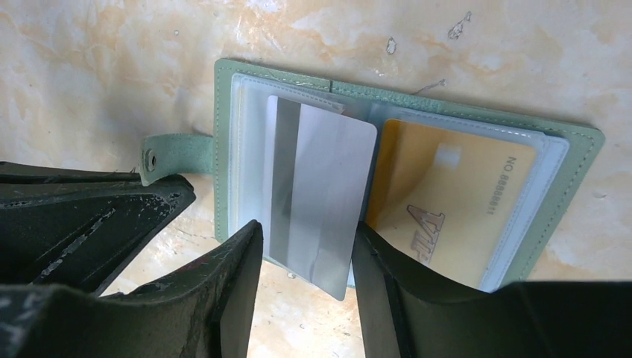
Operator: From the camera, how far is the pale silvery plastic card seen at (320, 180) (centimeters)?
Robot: Roughly 14.1 centimetres
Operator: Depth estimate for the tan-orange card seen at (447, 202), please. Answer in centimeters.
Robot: Roughly 13.5 centimetres
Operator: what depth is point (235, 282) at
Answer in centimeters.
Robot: Roughly 9.6 centimetres
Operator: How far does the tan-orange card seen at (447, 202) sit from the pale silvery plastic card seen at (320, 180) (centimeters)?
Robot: Roughly 5.4 centimetres
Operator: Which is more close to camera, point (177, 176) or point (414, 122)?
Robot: Point (414, 122)
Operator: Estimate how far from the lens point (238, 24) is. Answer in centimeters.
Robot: Roughly 14.4 centimetres
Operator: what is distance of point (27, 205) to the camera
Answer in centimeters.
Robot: Roughly 12.2 centimetres
